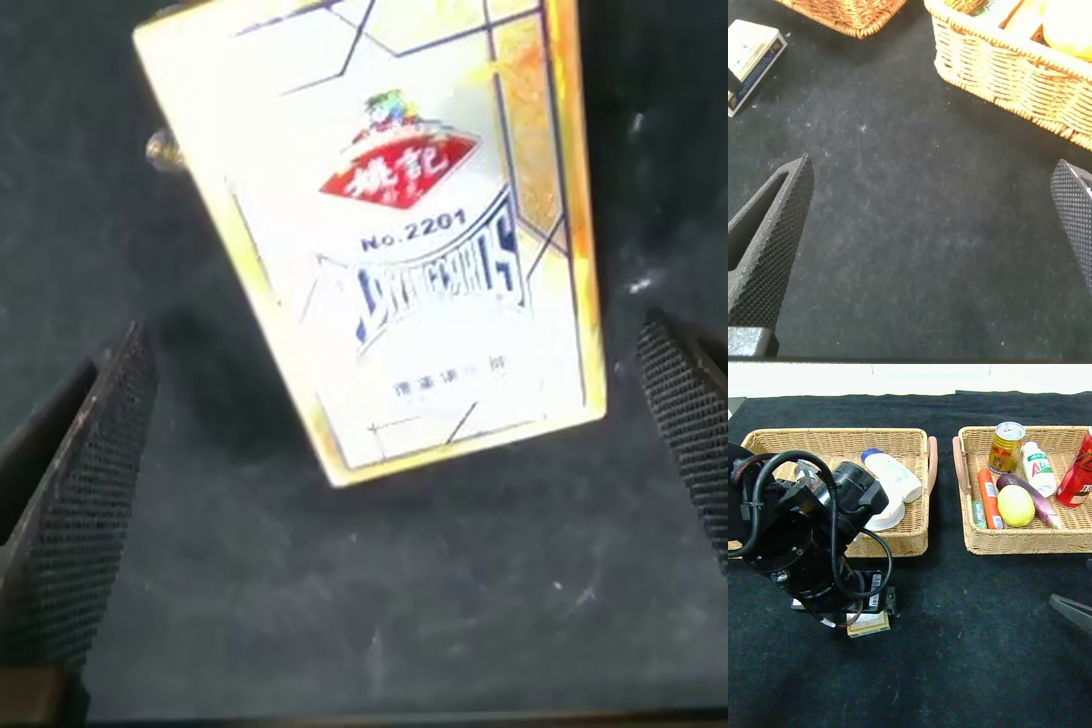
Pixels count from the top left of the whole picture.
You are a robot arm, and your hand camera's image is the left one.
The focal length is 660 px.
Q1. Compute the depth of the card box at <387, 223> in camera coordinates. In centimetres, please. Round it.
A1. 11cm

Q2. For point <225, 385> and point <109, 478>, which is farther from the camera?
A2. point <225, 385>

Q3. How far into the scene is point <140, 233>, counting from the camera? In centimetres, please. Round it.
A3. 12cm

Q4. For point <436, 645> and point <524, 257>, which is farther from the camera?
A4. point <436, 645>

